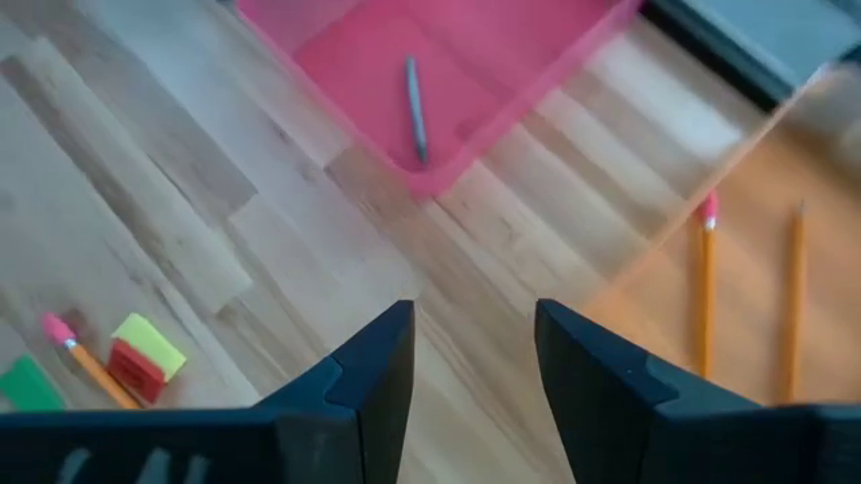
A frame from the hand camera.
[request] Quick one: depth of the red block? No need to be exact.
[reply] 11 inches
